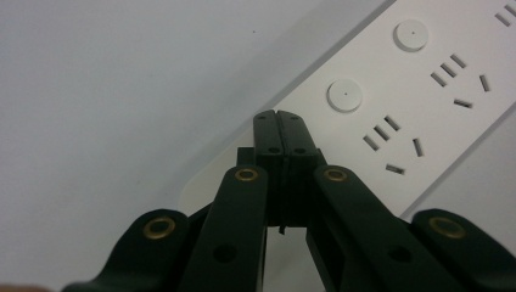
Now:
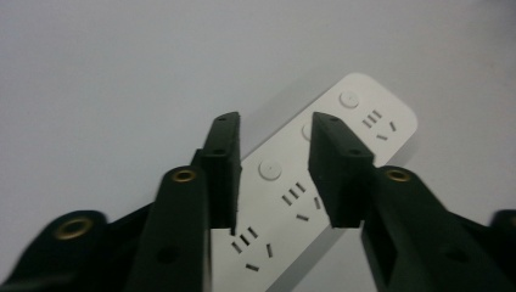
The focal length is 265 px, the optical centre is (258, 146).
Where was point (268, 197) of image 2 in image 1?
[342, 139]
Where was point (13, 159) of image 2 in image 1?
out of view
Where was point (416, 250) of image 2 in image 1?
on the gripper
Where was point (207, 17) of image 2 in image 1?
out of view
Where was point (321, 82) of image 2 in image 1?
out of view
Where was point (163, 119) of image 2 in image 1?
[176, 28]
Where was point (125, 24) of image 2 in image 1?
out of view
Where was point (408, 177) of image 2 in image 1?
on the gripper
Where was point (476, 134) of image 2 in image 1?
out of view
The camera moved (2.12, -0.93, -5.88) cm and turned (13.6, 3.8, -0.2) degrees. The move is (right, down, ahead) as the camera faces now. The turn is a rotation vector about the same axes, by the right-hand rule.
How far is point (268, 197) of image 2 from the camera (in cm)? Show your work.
Match in image 1: (342, 139)
Lens distortion: small
With the camera's turn undone = (342, 139) rotated by (-13.6, -3.8, 0.2) degrees = (324, 203)
Disparity in x = 324 - 268 = 56 px
Pixels from centre = 324 - 258 = 66 px
Depth = (focal length · move right - pixels from centre · move ahead) / disparity = (265 · 2.12 - 66 · (-5.88)) / 56 = (561.8 - (-388.08)) / 56 = 949.88 / 56 = 17.0 cm
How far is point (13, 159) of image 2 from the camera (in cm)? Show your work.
Match in image 1: out of view, so can't triangulate
Depth ≈ 20.2 cm
